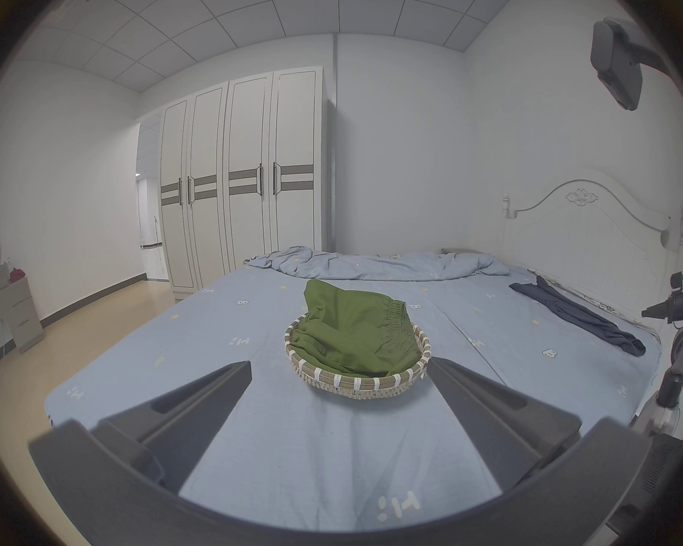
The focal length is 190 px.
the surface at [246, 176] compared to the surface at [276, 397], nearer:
The surface at [276, 397]
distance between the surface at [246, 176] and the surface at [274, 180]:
0.8ft
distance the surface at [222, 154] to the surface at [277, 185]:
1.9ft
